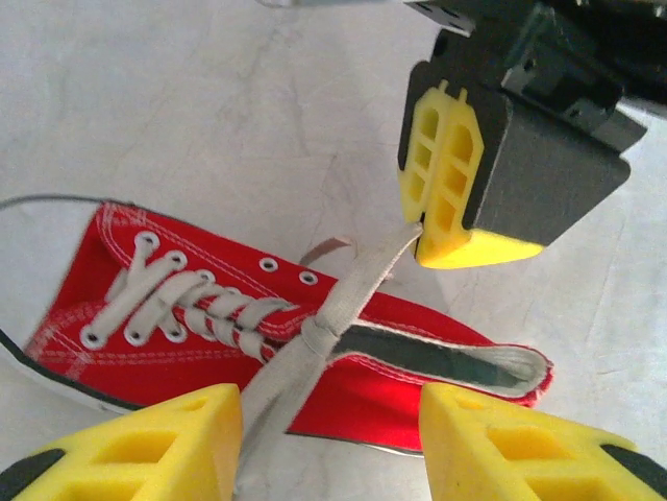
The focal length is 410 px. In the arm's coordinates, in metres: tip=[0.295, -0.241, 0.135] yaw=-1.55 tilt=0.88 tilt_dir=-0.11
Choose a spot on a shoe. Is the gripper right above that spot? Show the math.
Shoe: pixel (165, 310)
Going straight down, the gripper lands at: (299, 419)
Error right in the picture ≈ -0.056 m
Error up in the picture ≈ 0.040 m
Picture right, in the arm's axes = (cos(yaw), sin(yaw)) = (cos(-1.55), sin(-1.55)) = (0.021, -1.000)
Picture up, in the arm's axes = (-sin(yaw), cos(yaw)) = (1.000, 0.021)
Move = error right · picture right + error up · picture up = -0.056 · (0.021, -1.000) + 0.040 · (1.000, 0.021) = (0.039, 0.057) m
New position = tip + move = (0.295, -0.241) + (0.039, 0.057) = (0.334, -0.184) m
Distance to move = √(0.039² + 0.057²) = 0.069 m
Lined up (within 0.02 m)? 0.069 ≥ 0.02, so no
